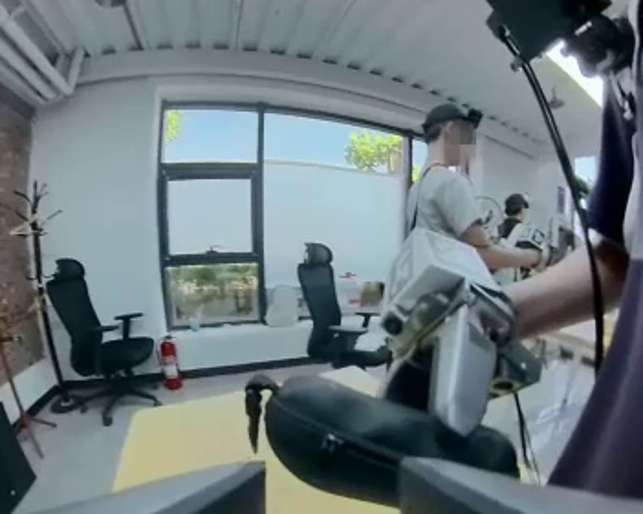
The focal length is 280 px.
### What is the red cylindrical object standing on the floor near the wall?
It is a fire extinguisher.

### how far away is the surface at (206, 246) from the spot near (380, 432)
266 centimeters

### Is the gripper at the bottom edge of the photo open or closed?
The gripper is open, with a gap between its two jaws.

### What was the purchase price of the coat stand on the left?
The photo cannot show that.

